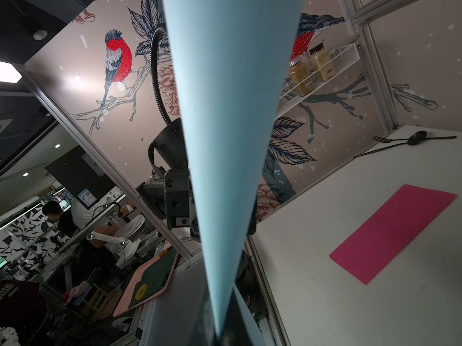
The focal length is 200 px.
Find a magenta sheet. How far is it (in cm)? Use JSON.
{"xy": [415, 204], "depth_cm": 49.5}
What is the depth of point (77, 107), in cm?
70.2
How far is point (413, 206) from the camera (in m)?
0.495
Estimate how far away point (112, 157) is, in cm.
76.6
